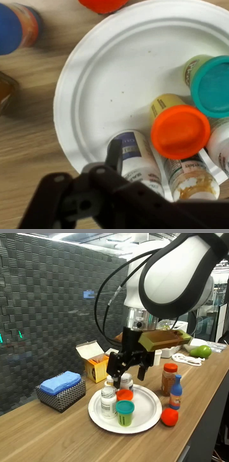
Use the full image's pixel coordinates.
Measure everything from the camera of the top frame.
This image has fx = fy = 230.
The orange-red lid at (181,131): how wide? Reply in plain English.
The orange-red lid at (181,131) has a width of 2.0in.
